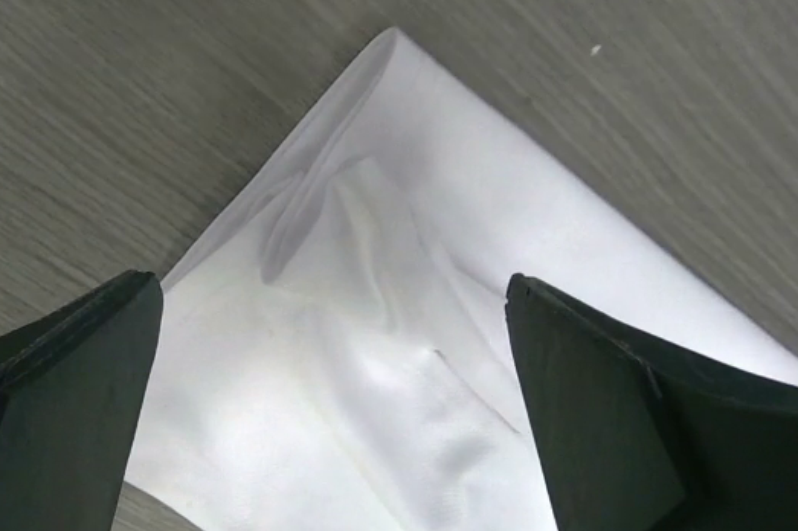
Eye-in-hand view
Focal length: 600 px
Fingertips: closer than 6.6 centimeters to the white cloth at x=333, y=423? no
